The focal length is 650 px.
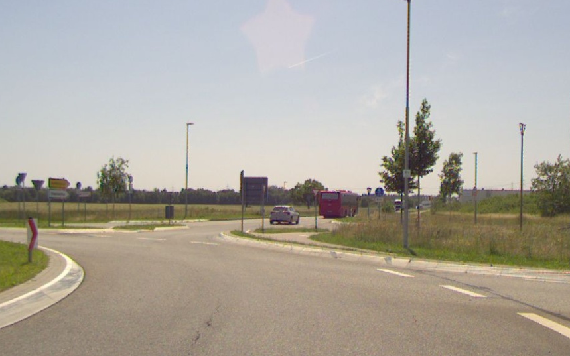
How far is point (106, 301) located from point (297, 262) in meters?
6.72

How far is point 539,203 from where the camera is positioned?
249ft

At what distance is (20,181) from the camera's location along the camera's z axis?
37.8 m

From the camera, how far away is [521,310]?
870 cm

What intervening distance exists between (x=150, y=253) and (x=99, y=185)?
44.7 metres

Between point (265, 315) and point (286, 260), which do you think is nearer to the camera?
point (265, 315)

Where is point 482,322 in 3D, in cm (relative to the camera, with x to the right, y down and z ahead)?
(239, 168, 776)

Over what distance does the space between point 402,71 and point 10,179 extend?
3161 centimetres

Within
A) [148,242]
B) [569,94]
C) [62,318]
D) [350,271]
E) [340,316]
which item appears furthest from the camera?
[148,242]

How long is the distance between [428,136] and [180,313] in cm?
1959

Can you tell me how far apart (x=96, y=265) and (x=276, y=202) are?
38.3m

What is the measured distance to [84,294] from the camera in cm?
895

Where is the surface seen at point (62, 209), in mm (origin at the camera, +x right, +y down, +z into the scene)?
(-22441, 3129, 67198)

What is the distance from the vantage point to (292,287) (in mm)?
10422

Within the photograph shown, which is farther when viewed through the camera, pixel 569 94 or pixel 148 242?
pixel 148 242

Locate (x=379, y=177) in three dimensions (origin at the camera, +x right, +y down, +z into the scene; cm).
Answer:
(516, -2, 3547)

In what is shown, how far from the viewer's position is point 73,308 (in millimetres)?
8109

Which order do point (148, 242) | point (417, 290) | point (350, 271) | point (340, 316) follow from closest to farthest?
1. point (340, 316)
2. point (417, 290)
3. point (350, 271)
4. point (148, 242)

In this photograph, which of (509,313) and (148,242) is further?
(148,242)

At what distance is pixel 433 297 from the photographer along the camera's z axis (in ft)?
32.1

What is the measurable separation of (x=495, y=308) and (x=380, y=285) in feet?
8.18

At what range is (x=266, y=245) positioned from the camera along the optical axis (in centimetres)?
2007

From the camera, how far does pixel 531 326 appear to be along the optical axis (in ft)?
25.0
